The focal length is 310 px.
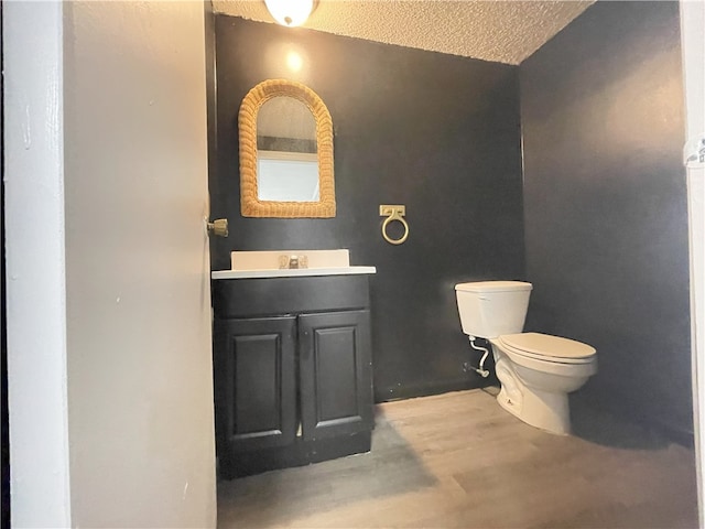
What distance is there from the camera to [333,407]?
123 cm

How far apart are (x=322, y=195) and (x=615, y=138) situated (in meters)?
1.60

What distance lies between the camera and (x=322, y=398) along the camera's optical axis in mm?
1223

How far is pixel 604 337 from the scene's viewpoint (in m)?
1.69

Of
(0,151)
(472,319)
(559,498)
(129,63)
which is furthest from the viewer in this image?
(472,319)

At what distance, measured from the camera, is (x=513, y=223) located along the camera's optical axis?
2123 millimetres

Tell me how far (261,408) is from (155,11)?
118 centimetres

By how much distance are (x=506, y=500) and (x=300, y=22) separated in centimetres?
229

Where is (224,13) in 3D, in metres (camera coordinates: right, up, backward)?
(-0.68, 1.34, -1.63)

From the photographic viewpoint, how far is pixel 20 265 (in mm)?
249

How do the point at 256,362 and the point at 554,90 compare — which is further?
the point at 554,90

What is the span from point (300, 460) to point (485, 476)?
29.0 inches

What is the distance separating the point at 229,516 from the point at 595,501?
124 centimetres

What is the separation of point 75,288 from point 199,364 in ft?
1.71

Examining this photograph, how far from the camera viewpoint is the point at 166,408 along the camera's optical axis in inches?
19.5

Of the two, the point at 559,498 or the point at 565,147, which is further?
the point at 565,147

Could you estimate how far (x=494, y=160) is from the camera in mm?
2092

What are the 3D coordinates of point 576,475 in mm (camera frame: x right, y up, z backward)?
(856, -806, -1166)

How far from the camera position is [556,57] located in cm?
190

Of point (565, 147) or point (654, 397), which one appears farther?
point (565, 147)

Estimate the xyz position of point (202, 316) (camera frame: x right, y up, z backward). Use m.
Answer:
(-0.39, -0.14, -0.79)

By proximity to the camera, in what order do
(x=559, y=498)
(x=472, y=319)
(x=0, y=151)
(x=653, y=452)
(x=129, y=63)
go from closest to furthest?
(x=0, y=151) → (x=129, y=63) → (x=559, y=498) → (x=653, y=452) → (x=472, y=319)

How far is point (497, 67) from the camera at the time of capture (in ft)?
6.89
